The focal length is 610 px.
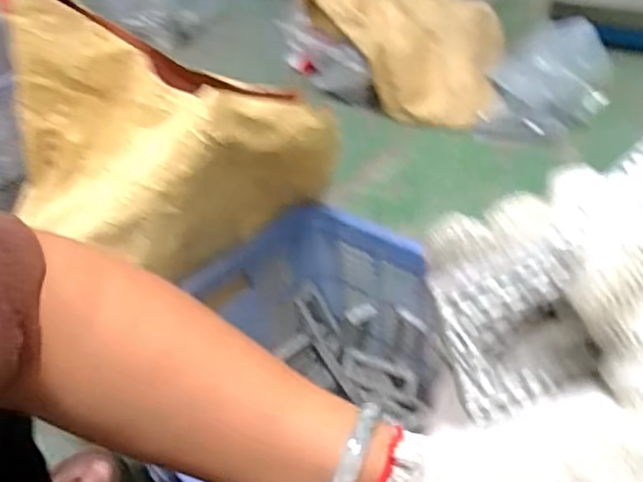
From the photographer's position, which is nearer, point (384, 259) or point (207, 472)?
point (207, 472)

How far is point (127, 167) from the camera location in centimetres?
71.7

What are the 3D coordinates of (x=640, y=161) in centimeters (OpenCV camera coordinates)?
(9.8, -2.4, 18.1)

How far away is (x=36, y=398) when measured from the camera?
11.06 inches

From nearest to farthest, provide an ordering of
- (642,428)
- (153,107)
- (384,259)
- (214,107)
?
(642,428) < (214,107) < (153,107) < (384,259)

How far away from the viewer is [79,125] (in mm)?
725

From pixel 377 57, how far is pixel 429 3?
0.170m

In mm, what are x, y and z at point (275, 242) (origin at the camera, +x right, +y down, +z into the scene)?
(-59, 5, 819)

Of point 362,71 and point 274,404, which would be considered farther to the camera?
point 362,71

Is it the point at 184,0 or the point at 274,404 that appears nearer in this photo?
the point at 274,404

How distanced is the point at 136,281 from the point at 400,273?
1.597ft

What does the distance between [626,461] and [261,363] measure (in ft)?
0.619

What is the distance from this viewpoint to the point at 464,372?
0.568ft

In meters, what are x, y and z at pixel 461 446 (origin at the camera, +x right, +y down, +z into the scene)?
(0.043, 0.063, 0.179)

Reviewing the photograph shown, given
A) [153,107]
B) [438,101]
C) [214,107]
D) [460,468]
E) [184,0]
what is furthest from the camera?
[184,0]

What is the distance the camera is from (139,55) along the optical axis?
0.690 metres

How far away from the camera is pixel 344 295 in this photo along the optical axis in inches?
33.54

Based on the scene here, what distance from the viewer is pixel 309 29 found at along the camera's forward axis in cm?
173.8

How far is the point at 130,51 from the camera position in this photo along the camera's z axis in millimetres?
693

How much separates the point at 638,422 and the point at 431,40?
4.571 ft

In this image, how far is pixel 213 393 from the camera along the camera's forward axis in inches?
11.12

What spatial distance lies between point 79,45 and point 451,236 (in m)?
0.603

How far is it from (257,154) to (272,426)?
14.18 inches
